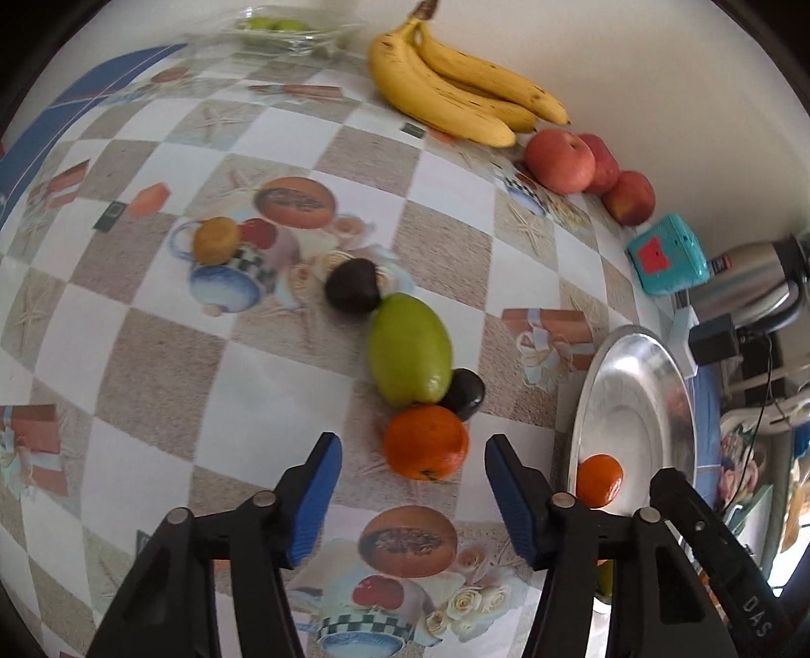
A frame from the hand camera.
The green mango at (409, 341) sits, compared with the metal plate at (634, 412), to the left in the photo.
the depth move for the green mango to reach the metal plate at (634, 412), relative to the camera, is farther
